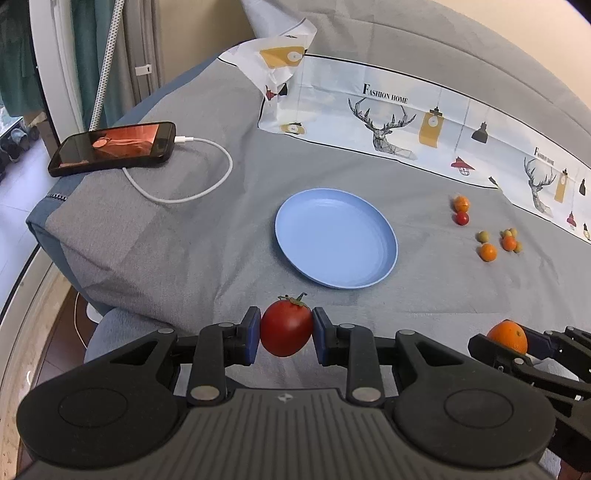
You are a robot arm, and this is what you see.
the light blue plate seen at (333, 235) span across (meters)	0.197
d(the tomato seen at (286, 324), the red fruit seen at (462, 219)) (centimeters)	53.1
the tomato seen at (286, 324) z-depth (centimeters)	13.2
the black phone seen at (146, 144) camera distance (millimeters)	263
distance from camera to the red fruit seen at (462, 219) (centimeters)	49.9
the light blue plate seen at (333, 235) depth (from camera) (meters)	0.435
